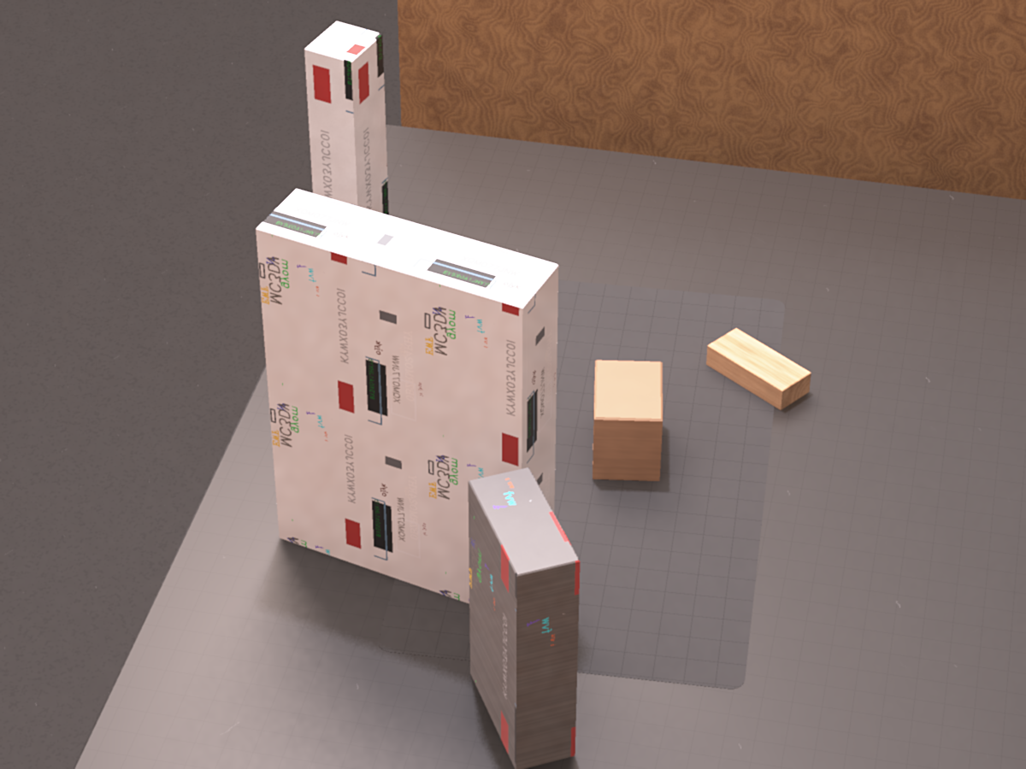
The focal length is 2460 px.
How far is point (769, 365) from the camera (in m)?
1.851
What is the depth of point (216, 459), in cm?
273.6
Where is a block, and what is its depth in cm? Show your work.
Location: (627, 420)
Opposite edges: (626, 479), (629, 361)
Size in the image = sqrt((629 - 626)^2 + (479 - 361)^2) = 118 px
Actual size ≈ 8.6 cm
Depth = focal length * actual size / size in the image = 2460 * 8.6 / 118 = 179.3 cm
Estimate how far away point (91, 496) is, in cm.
268.7
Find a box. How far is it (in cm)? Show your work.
Location: (400, 383)
Opposite edges: (268, 394), (555, 398)
Size in the image = sqrt((555 - 268)^2 + (398 - 394)^2) = 287 px
Actual size ≈ 19.9 cm
Depth = focal length * actual size / size in the image = 2460 * 19.9 / 287 = 170.6 cm
